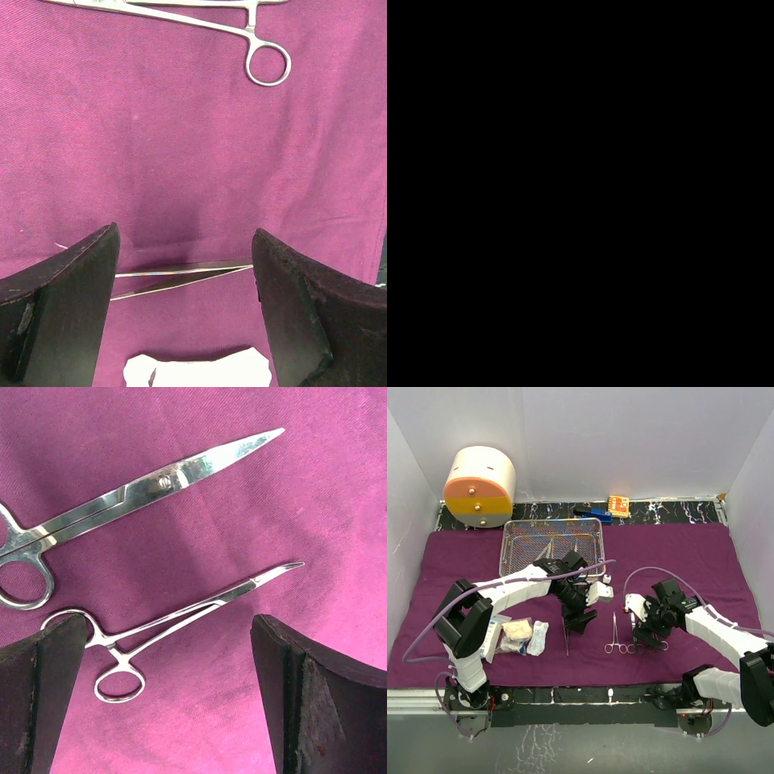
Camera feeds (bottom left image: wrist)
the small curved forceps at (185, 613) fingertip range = 0.3in
